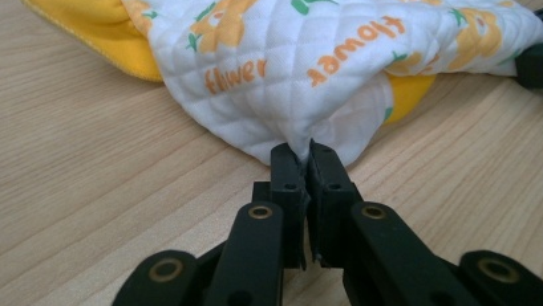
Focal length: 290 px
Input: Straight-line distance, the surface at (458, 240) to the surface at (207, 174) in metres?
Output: About 0.099 meters.
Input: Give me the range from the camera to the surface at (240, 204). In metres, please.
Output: Around 0.110 meters.
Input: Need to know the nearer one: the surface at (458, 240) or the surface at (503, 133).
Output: The surface at (458, 240), it seems.
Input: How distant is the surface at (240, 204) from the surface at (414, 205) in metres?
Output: Just about 0.068 meters.
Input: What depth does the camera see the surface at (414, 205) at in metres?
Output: Depth: 0.113 meters.
